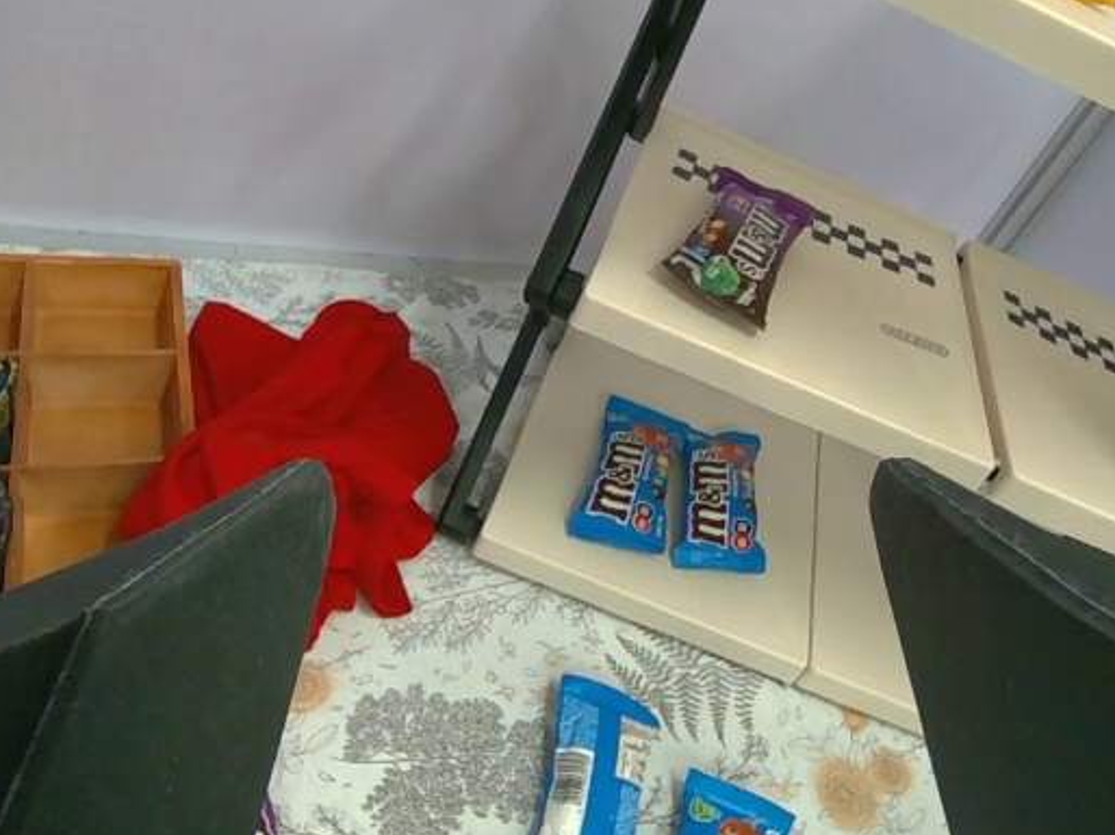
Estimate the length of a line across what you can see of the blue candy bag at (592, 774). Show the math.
Actual size ≈ 5.3 cm
Edge pixels: (549, 767), (642, 784)
Size in pixels = √((642 - 549)² + (784 - 767)²) = 95 px
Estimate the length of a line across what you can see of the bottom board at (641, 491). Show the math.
Actual size ≈ 22.6 cm
Edge pixels: (520, 441), (813, 562)
Size in pixels = √((813 - 520)² + (562 - 441)²) = 317 px
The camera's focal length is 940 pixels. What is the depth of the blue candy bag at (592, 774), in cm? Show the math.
Depth = focal length × actual size / size in pixels = 940 × 5.3 / 95 = 52.4 cm
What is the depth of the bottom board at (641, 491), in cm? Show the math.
Depth = focal length × actual size / size in pixels = 940 × 22.6 / 317 = 67.0 cm
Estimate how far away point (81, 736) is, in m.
0.08
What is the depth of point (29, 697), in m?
0.07
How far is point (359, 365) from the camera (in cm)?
62.9
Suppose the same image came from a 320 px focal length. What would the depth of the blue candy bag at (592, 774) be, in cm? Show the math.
Depth = focal length × actual size / size in pixels = 320 × 5.3 / 95 = 17.9 cm
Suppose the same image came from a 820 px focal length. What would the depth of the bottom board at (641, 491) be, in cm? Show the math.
Depth = focal length × actual size / size in pixels = 820 × 22.6 / 317 = 58.5 cm
